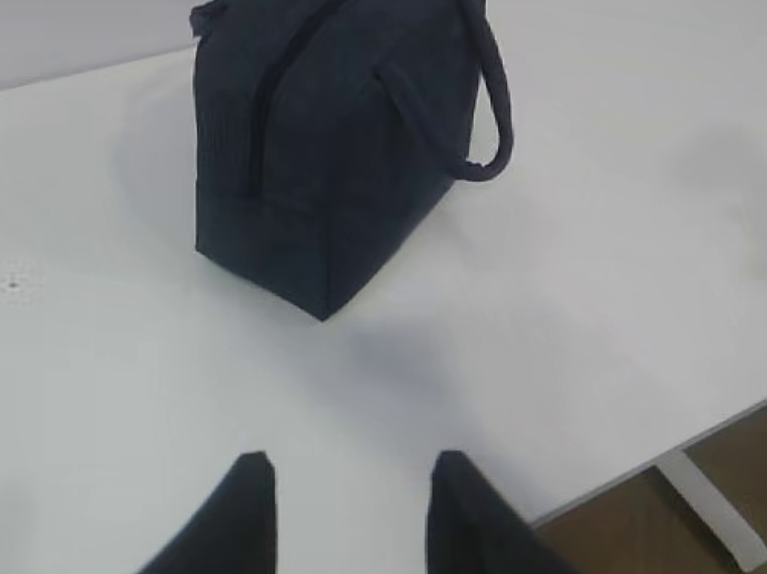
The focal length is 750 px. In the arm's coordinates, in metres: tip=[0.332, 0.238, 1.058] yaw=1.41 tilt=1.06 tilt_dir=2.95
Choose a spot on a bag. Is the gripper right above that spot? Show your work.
Bag: at (339, 72)
Spot straight below the gripper: below the picture
Error right in the picture ≈ 0.002 m
Error up in the picture ≈ 0.336 m
Picture right, in the arm's axes = (cos(yaw), sin(yaw)) = (cos(1.41), sin(1.41)) = (0.160, 0.987)
Picture up, in the arm's axes = (-sin(yaw), cos(yaw)) = (-0.987, 0.160)
Move = error right · picture right + error up · picture up = 0.002 · (0.160, 0.987) + 0.336 · (-0.987, 0.160) = (-0.331, 0.056) m
New position = tip + move = (0.332, 0.238) + (-0.331, 0.056) = (0.001, 0.294) m
Length of the move = √((-0.331)² + 0.056²) = 0.336 m
Lined up (within 0.02 m)? 0.336 ≥ 0.02, so no
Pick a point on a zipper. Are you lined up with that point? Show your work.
Zipper: at (309, 28)
Spot straight below the gripper: below the picture
Error right in the picture ≈ -0.017 m
Error up in the picture ≈ 0.364 m
Picture right, in the arm's axes = (cos(yaw), sin(yaw)) = (cos(1.41), sin(1.41)) = (0.160, 0.987)
Picture up, in the arm's axes = (-sin(yaw), cos(yaw)) = (-0.987, 0.160)
Move = error right · picture right + error up · picture up = -0.017 · (0.160, 0.987) + 0.364 · (-0.987, 0.160) = (-0.362, 0.041) m
New position = tip + move = (0.332, 0.238) + (-0.362, 0.041) = (-0.030, 0.279) m
Length of the move = √((-0.362)² + 0.041²) = 0.364 m
Lined up (within 0.02 m)? 0.364 ≥ 0.02, so no
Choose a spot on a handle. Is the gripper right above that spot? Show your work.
Handle: at (401, 87)
Spot straight below the gripper: below the picture
Error right in the picture ≈ 0.039 m
Error up in the picture ≈ 0.335 m
Picture right, in the arm's axes = (cos(yaw), sin(yaw)) = (cos(1.41), sin(1.41)) = (0.160, 0.987)
Picture up, in the arm's axes = (-sin(yaw), cos(yaw)) = (-0.987, 0.160)
Move = error right · picture right + error up · picture up = 0.039 · (0.160, 0.987) + 0.335 · (-0.987, 0.160) = (-0.324, 0.092) m
New position = tip + move = (0.332, 0.238) + (-0.324, 0.092) = (0.008, 0.330) m
Length of the move = √((-0.324)² + 0.092²) = 0.337 m
Lined up (within 0.02 m)? 0.337 ≥ 0.02, so no
